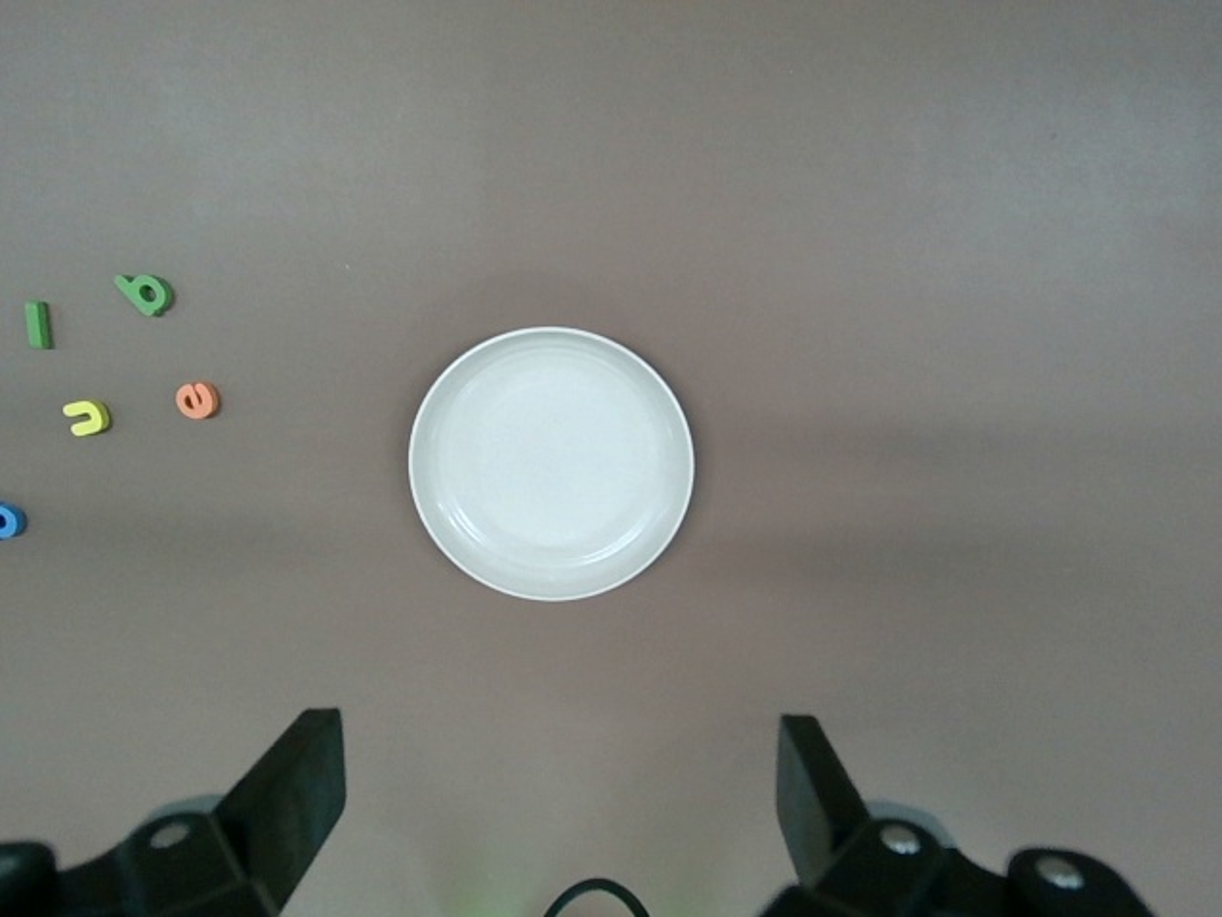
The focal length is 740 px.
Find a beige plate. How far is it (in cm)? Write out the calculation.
Position in the image: (552, 463)
Endpoints: (409, 464), (695, 464)
Size in the image = 695 − 409 = 286 px
Physical size ≈ 20.1 cm
Depth = focal length × physical size / size in the image = 740 × 20.1 / 286 = 52.0 cm
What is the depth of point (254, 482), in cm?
54.2
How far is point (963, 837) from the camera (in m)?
0.626
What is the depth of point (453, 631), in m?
0.574
